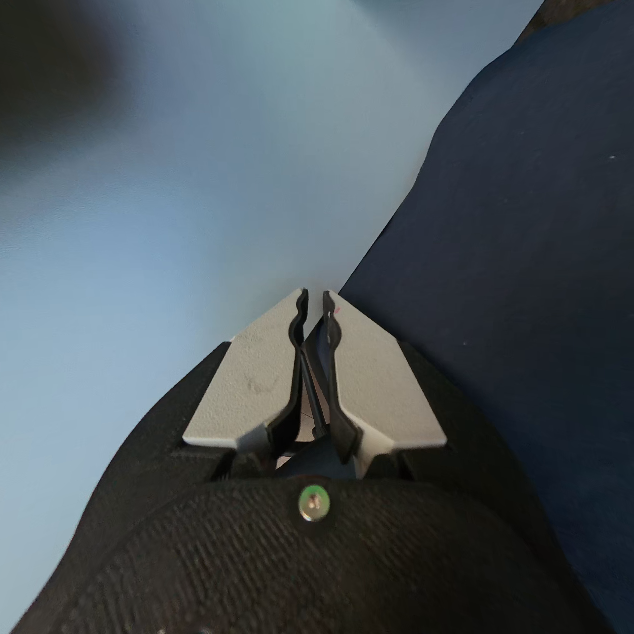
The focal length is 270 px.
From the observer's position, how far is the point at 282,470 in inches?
5.56

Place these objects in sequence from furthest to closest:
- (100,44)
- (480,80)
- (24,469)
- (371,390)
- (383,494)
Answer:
(480,80) > (24,469) > (100,44) > (371,390) > (383,494)

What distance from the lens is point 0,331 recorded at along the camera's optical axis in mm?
121

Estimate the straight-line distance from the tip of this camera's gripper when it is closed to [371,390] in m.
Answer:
0.085

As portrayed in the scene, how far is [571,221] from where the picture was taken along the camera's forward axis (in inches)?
3.37

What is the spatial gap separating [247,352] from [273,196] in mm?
98

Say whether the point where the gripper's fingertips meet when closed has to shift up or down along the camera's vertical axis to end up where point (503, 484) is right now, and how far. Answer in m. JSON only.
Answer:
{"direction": "down", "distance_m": 0.050}

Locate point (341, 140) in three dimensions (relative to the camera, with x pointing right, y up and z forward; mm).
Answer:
(14, 102, 154)

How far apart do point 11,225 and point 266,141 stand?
0.121 m

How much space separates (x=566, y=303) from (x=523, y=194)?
0.171 ft

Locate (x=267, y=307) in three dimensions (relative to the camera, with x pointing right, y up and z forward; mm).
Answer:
(-30, 6, 160)

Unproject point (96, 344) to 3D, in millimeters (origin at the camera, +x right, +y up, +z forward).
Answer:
(-112, -14, 135)

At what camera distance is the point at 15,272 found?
0.388 feet

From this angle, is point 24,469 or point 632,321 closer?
point 632,321

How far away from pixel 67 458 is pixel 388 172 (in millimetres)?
246

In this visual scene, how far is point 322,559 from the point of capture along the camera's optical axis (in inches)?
1.69

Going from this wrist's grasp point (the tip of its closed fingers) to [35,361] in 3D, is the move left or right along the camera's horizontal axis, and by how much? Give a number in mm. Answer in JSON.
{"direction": "left", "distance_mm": 135}

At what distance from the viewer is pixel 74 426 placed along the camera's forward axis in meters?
0.139

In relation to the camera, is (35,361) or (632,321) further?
(35,361)

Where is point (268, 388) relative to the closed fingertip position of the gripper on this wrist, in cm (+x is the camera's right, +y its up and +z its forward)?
(-1.4, -3.6, -7.4)

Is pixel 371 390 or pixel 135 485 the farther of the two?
pixel 371 390

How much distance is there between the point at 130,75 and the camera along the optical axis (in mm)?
118

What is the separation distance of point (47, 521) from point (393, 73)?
32.1 centimetres

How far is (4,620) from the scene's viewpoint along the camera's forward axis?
15.1cm

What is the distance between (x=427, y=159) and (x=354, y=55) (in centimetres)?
6.9

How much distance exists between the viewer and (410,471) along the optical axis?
5.9 cm

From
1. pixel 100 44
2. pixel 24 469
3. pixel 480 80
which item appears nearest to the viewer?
pixel 100 44
